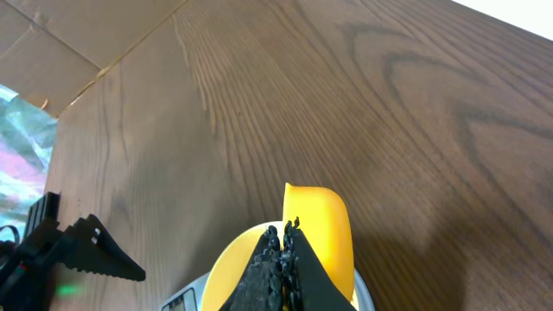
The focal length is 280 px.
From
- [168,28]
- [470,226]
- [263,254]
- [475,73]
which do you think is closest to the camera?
[263,254]

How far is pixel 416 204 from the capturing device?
0.253 meters

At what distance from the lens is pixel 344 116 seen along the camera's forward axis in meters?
0.335

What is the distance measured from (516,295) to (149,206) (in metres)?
0.434

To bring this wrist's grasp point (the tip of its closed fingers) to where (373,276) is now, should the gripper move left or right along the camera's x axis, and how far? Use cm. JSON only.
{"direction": "right", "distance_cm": 8.7}

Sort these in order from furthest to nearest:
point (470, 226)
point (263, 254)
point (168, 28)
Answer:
point (168, 28), point (470, 226), point (263, 254)

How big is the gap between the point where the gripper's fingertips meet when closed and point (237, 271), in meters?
0.157

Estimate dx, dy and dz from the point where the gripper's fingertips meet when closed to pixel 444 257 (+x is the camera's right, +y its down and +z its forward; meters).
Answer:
(0.138, 0.049, 0.129)

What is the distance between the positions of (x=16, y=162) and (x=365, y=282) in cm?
113.8

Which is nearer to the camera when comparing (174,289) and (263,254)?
(263,254)

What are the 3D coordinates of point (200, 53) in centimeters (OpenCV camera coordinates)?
(-15.2, -21.0, 58.3)

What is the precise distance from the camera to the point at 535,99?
245mm

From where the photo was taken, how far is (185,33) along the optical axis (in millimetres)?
664

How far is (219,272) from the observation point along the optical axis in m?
0.225

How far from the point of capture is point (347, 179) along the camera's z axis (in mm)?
296

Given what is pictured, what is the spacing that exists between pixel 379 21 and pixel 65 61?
81.0cm

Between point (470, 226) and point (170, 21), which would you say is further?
point (170, 21)

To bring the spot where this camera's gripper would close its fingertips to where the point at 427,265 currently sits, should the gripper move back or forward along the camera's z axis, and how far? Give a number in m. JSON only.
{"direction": "forward", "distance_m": 0.132}

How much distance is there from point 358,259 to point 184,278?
21.0 centimetres

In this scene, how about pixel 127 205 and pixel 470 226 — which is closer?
pixel 470 226

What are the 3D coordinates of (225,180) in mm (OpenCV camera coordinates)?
(-66, 36, 381)

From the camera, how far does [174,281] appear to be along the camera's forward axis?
0.345 metres

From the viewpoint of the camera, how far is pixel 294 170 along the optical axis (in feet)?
1.097

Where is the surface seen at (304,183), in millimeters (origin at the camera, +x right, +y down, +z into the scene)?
(35, 34, 319)

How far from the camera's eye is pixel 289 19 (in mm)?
485

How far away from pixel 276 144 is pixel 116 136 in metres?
0.407

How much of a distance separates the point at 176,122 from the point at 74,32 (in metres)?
0.475
